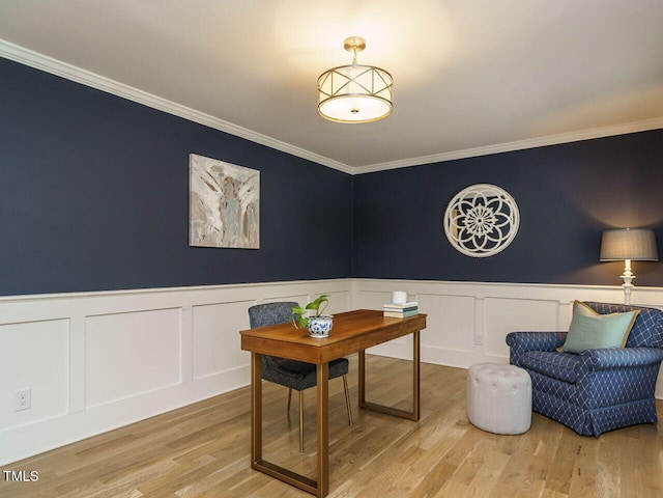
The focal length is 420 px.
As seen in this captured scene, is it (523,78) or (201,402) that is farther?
(201,402)

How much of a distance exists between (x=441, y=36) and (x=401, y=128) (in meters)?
1.57

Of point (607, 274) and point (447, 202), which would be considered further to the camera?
point (447, 202)

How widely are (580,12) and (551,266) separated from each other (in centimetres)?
268

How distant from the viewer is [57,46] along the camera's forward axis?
8.05 feet

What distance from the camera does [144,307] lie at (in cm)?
315

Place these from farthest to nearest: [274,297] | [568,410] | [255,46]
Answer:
[274,297]
[568,410]
[255,46]

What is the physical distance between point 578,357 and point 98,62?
3801 mm

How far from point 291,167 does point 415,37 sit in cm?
242

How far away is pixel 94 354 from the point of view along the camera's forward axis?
285 centimetres

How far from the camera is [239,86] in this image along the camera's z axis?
299cm

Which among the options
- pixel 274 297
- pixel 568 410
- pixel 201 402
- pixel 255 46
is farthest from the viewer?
pixel 274 297

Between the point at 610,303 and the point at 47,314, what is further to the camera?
the point at 610,303

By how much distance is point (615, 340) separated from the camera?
3.11 meters

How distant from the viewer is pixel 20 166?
2.53m

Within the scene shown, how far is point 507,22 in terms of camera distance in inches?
86.0

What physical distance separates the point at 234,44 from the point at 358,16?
2.45 feet

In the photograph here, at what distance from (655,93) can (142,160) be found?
3861mm

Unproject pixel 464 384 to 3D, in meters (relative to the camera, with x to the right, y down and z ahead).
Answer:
(1.27, 1.29, 4.01)

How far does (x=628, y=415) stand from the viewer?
295 cm

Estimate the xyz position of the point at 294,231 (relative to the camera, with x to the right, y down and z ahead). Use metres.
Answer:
(-0.40, -0.19, 4.60)

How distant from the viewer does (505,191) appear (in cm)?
445

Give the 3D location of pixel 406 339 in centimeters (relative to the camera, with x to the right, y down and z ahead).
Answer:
(90, 109, 503)
